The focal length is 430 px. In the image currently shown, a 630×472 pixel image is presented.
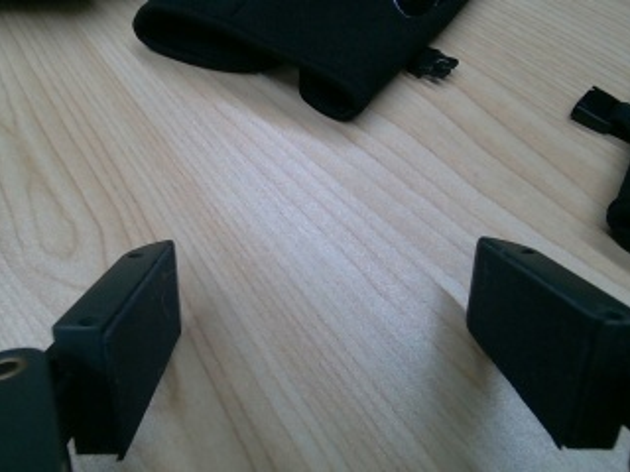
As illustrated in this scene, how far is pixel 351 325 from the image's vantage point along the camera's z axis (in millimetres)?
106

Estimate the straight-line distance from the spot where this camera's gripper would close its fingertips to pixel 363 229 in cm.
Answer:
1.6

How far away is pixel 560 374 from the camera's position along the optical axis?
2.58 inches

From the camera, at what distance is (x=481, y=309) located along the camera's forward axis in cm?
9.0

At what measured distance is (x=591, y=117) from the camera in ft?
0.462

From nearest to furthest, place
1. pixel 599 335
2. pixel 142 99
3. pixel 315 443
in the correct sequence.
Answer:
pixel 599 335
pixel 315 443
pixel 142 99

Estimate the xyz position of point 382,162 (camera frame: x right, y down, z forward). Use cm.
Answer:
(2.0, -2.2, 13.2)

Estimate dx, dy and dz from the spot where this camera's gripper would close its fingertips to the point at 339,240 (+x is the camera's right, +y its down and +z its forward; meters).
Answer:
(0.005, -0.005, 0.005)

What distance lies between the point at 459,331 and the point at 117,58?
0.146m

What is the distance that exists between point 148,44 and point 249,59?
0.038 metres

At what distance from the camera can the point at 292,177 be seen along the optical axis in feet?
0.418

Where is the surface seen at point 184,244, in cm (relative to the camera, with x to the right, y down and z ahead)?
(-3.6, 0.2, 11.4)

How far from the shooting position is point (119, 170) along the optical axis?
0.125 m

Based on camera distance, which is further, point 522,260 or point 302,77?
point 302,77

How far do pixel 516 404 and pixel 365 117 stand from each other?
0.303ft

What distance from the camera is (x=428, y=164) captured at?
0.435 ft

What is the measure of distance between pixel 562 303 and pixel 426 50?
0.384ft

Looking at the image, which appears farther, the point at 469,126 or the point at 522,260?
the point at 469,126

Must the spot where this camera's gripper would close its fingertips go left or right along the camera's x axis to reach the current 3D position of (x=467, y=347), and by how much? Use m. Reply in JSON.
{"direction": "right", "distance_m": 0.035}

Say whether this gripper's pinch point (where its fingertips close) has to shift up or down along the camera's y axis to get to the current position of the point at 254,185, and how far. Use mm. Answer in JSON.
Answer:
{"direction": "up", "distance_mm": 21}

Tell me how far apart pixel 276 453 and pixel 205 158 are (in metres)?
0.084

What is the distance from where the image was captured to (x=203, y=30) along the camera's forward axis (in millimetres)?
148

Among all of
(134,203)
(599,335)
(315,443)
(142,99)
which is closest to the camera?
(599,335)

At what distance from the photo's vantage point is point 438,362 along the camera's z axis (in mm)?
103

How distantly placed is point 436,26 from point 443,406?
0.126 metres

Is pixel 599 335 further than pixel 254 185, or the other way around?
pixel 254 185

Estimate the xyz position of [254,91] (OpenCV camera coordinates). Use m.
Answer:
(-0.021, -0.049, 0.145)
